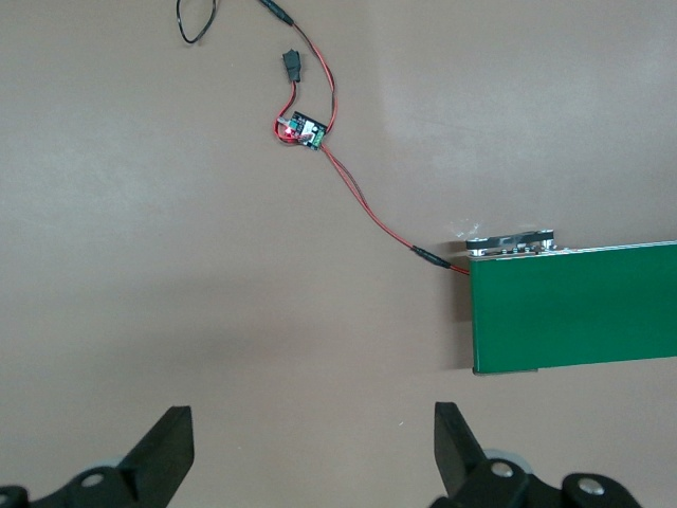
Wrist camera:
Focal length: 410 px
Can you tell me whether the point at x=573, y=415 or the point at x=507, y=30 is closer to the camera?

the point at x=507, y=30

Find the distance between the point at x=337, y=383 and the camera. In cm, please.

61.0 centimeters

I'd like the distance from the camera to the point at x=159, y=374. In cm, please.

61.0 centimeters

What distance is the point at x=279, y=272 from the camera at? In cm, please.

58.6 centimeters

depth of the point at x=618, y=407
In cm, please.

61.0 centimeters

